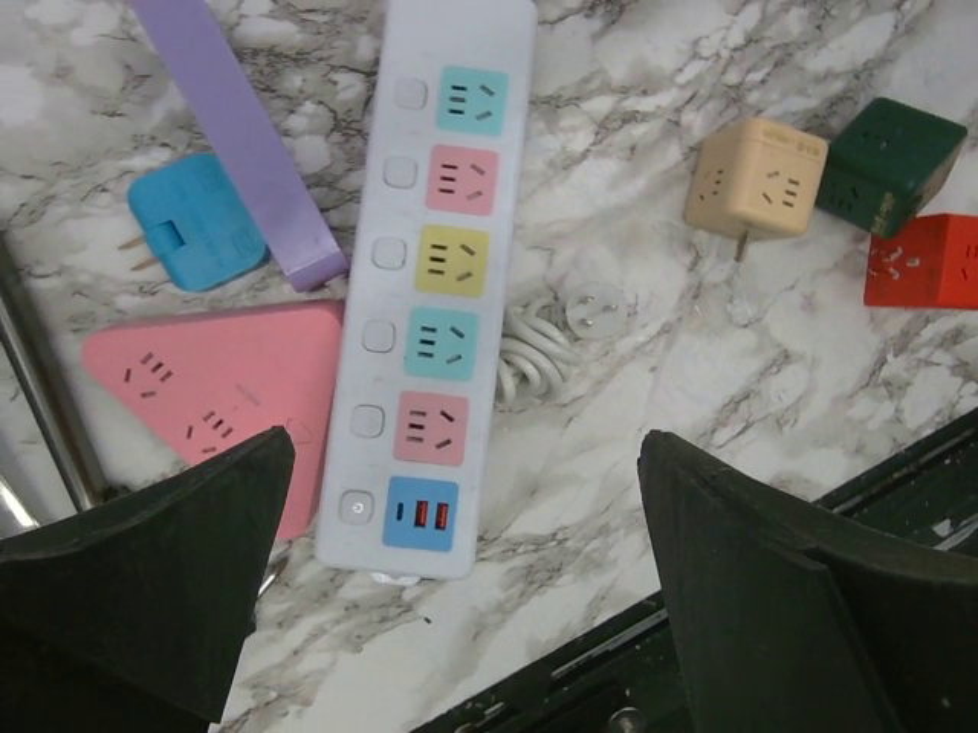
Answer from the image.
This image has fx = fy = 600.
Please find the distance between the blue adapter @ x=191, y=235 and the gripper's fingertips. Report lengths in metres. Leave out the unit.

0.246

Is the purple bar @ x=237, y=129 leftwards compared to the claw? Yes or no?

Yes

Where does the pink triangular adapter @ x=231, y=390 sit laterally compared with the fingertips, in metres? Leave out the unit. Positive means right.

-0.130

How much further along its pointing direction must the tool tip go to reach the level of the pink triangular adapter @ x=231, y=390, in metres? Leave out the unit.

0.112

